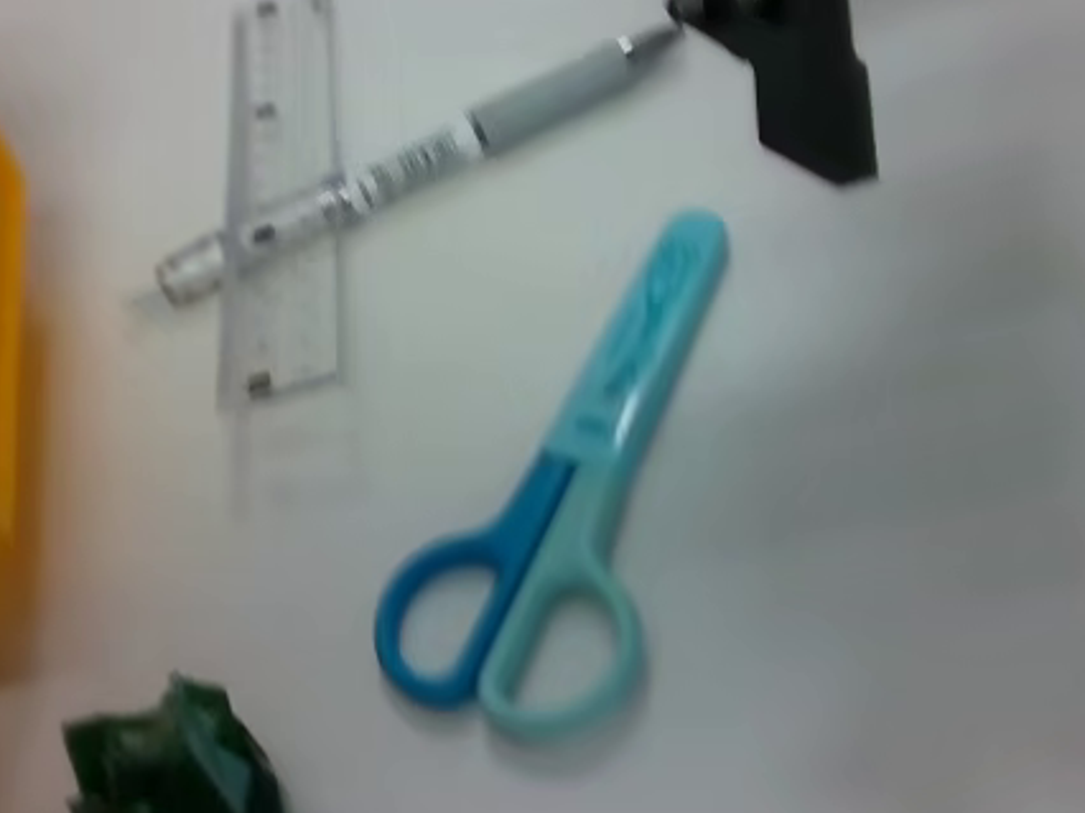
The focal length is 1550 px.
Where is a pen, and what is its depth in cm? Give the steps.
Pixel: (500, 126)
Endpoints: (160, 287), (677, 39)
Span in pixels = √((677 − 160)² + (287 − 39)²) = 573 px
Actual span ≈ 13.8 cm
Distance = focal length × actual span ÷ span in pixels = 1550 × 13.8 ÷ 573 = 37.3 cm
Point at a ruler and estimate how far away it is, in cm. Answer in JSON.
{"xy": [278, 304], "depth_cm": 35.8}
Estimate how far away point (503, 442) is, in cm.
32.6
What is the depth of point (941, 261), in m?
0.321
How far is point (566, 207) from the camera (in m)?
0.361
